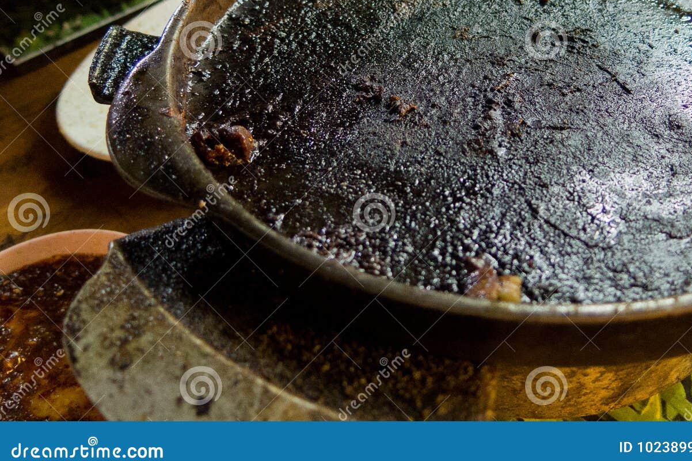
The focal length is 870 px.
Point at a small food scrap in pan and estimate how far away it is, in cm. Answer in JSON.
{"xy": [224, 144], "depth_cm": 37.7}
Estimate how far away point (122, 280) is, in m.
0.337
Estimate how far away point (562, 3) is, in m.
0.445
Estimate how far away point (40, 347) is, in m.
0.452
